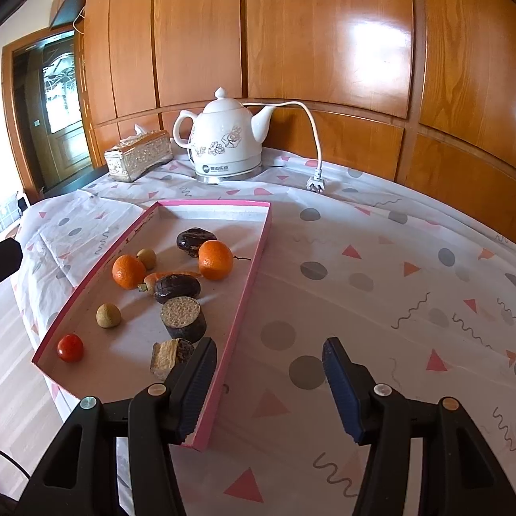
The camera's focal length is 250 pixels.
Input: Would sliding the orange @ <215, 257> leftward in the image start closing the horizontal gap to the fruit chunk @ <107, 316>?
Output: Yes.
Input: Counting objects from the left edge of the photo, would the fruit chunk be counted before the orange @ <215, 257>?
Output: Yes.
